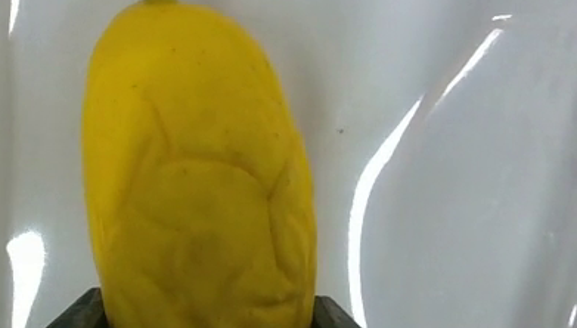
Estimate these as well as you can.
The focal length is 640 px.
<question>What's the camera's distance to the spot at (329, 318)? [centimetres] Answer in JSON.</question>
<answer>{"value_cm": 12.4}</answer>
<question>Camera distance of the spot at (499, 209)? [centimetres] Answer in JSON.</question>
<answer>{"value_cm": 16.6}</answer>
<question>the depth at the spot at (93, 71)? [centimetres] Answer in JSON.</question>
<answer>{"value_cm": 11.4}</answer>
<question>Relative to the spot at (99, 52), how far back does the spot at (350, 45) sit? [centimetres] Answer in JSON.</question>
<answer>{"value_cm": 3.9}</answer>
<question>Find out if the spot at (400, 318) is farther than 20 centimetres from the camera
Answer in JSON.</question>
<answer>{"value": false}</answer>
